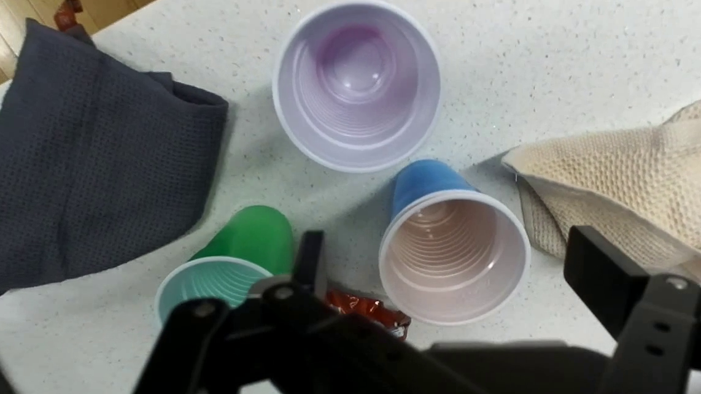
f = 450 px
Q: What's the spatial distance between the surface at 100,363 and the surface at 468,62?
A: 45.7 cm.
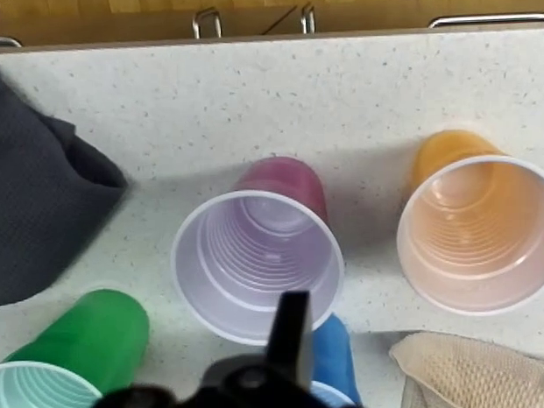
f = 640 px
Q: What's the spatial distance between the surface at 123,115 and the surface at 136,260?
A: 10.8 cm.
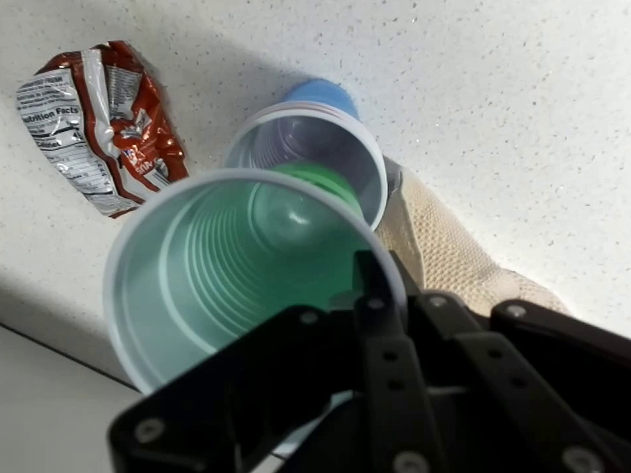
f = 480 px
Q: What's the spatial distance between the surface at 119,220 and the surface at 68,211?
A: 5.0 cm.
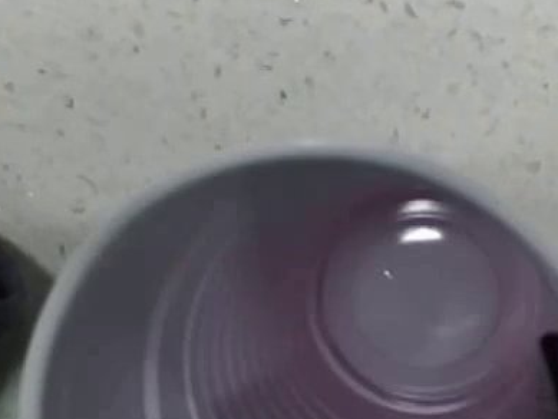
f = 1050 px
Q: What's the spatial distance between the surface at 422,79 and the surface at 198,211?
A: 9.1 cm.
